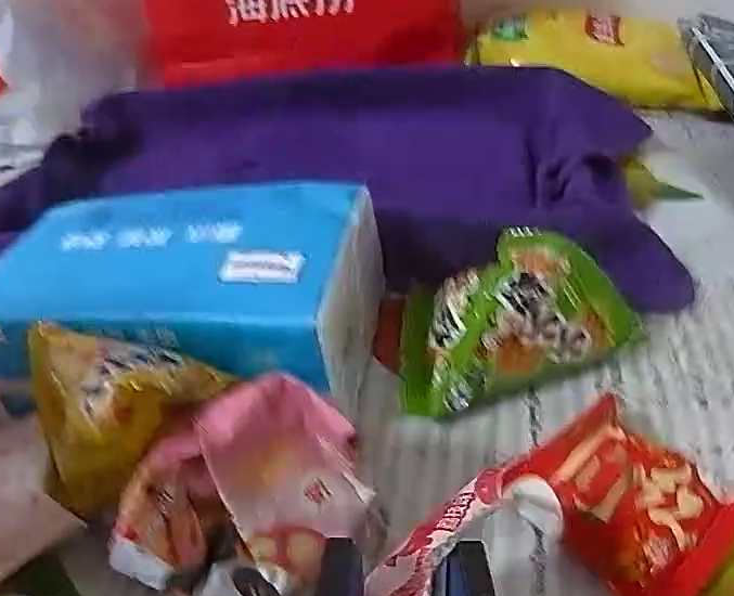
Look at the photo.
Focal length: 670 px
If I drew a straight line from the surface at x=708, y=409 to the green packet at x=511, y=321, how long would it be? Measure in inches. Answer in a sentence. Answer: The estimated distance from the green packet at x=511, y=321 to the surface at x=708, y=409 is 3.2 in.
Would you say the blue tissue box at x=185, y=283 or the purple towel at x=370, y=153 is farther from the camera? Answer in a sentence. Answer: Of the blue tissue box at x=185, y=283 and the purple towel at x=370, y=153, the more remote from the camera is the purple towel.
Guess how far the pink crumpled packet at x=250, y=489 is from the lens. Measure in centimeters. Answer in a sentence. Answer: Along the camera's viewing axis, the pink crumpled packet at x=250, y=489 is 15.9 cm out.
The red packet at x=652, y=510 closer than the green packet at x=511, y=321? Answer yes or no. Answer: Yes.
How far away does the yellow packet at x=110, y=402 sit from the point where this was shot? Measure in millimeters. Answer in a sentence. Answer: The depth of the yellow packet at x=110, y=402 is 162 mm.
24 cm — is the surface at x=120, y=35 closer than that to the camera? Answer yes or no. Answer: No.
